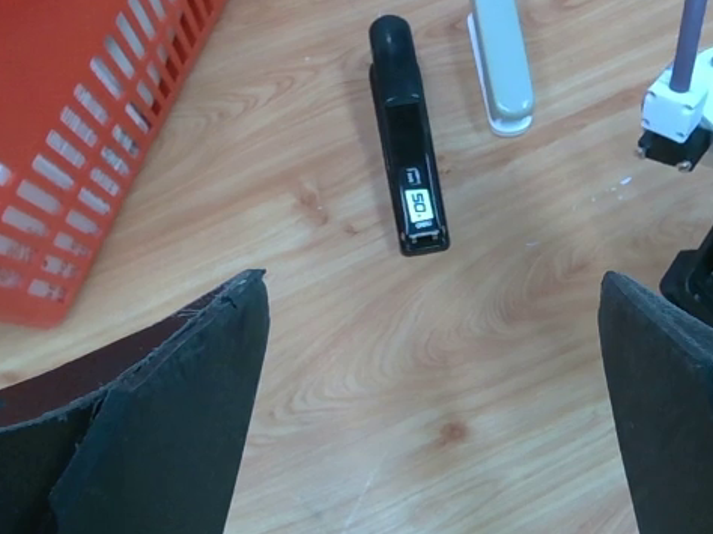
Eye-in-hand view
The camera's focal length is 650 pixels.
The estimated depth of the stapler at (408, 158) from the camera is 398 millimetres.
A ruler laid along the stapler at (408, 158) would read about 151 millimetres.
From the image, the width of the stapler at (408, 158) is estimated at 32 millimetres.
